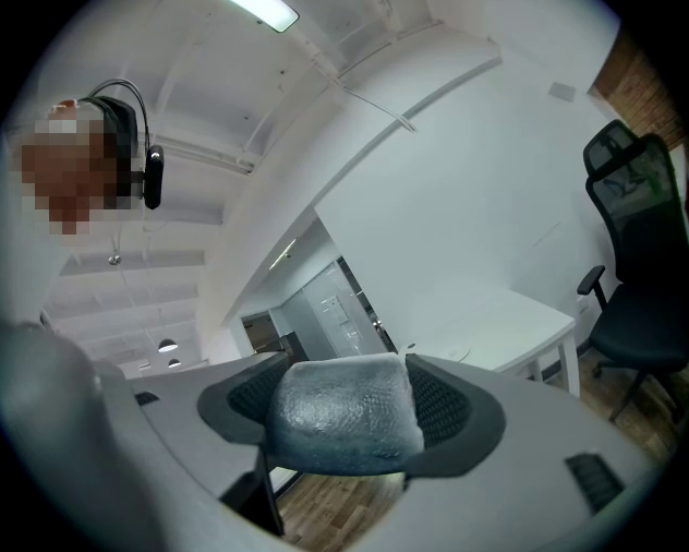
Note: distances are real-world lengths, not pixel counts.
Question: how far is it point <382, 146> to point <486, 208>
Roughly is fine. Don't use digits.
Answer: Eighty-eight centimetres.

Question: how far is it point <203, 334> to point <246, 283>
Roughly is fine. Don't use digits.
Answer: Five hundred forty-one centimetres.

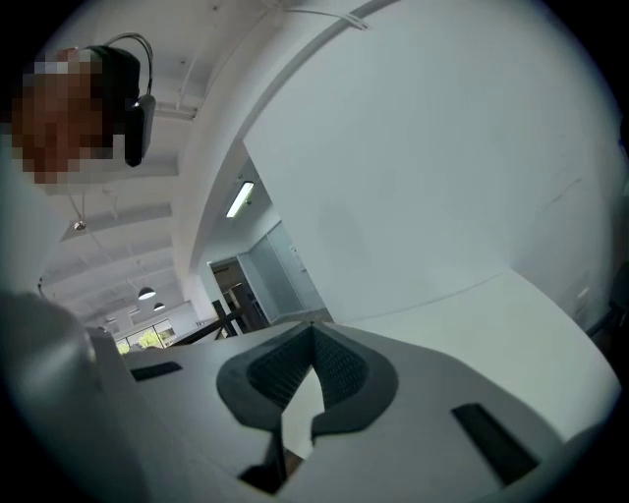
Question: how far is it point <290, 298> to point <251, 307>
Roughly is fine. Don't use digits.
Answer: Three hundred six centimetres.

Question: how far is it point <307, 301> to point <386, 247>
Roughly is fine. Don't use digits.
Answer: Four hundred six centimetres.

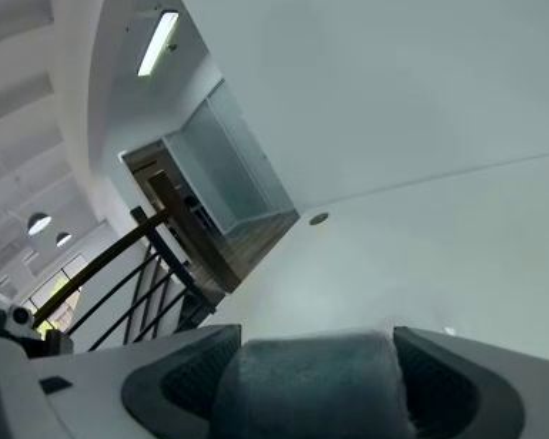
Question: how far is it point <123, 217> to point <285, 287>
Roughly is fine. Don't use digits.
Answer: Five hundred fifty-three centimetres.

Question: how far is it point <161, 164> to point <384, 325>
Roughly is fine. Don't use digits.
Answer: Five hundred fifty-one centimetres.

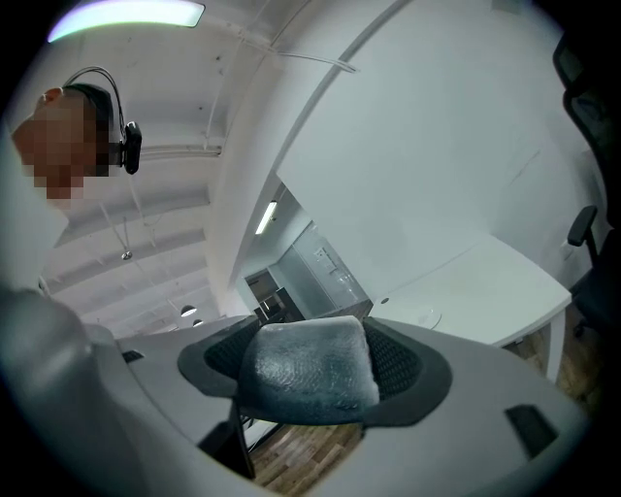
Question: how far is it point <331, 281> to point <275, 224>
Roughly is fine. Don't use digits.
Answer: Two hundred sixty-two centimetres.

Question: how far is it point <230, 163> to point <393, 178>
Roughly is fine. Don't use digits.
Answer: Two hundred five centimetres.

